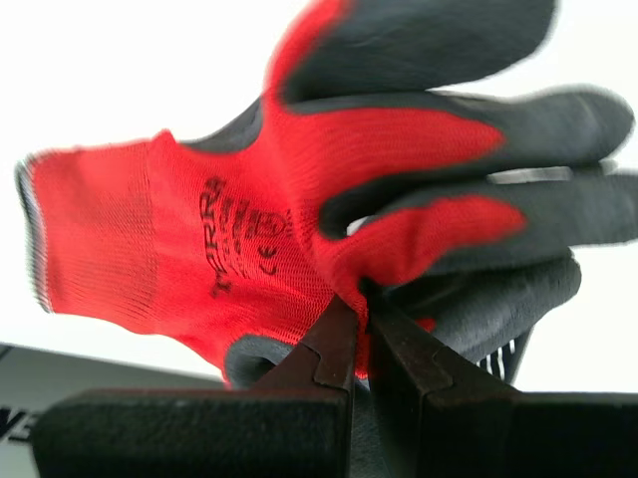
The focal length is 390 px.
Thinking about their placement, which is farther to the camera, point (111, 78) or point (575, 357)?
point (575, 357)

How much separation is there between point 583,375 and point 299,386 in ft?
1.33

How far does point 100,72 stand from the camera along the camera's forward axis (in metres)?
0.27

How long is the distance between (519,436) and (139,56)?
12.22 inches

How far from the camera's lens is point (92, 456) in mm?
36

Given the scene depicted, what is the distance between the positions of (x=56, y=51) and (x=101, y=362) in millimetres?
248

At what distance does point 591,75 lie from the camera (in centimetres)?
28.3

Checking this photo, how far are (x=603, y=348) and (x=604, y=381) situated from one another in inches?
1.54

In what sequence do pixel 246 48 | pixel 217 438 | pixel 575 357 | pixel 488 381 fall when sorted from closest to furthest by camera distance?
pixel 217 438 → pixel 488 381 → pixel 246 48 → pixel 575 357

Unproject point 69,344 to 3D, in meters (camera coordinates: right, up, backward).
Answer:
(-0.224, -0.090, -0.334)

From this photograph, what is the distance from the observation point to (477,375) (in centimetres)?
6.2

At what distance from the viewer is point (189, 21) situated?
0.26 m

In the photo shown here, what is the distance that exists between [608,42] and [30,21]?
1.325 feet

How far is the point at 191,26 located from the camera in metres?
0.26

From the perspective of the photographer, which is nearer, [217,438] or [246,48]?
[217,438]

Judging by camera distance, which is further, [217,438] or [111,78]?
[111,78]

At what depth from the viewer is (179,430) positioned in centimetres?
3.5

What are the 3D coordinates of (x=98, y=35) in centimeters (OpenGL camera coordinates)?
(-15.6, 14.1, -26.2)

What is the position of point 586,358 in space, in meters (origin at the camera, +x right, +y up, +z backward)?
(0.243, -0.110, -0.355)

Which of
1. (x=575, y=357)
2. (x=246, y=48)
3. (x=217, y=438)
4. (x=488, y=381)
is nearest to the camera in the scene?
(x=217, y=438)

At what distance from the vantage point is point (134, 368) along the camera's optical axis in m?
0.33

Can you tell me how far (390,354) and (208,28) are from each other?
0.27 metres

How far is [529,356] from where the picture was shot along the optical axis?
353 mm
